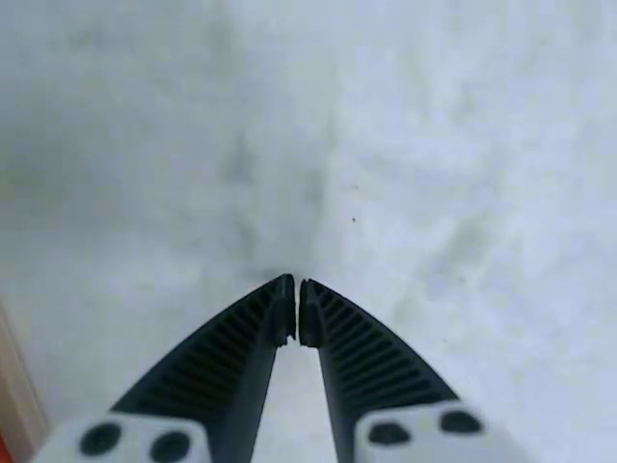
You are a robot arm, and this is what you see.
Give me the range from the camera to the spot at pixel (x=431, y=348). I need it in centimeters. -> 13.6cm
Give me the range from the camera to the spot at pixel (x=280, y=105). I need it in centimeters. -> 10.9cm
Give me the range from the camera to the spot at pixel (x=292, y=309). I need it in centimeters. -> 11.9cm
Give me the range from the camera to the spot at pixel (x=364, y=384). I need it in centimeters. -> 8.9cm
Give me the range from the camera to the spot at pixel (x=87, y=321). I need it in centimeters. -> 13.5cm
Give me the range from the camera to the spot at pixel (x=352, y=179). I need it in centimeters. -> 11.5cm
